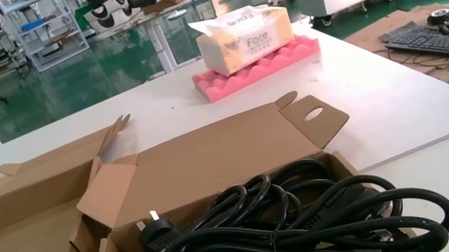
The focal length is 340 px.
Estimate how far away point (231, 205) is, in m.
0.307
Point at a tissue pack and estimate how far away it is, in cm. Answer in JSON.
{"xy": [243, 36], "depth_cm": 59.8}
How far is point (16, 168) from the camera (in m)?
0.725
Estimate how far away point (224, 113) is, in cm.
57.0
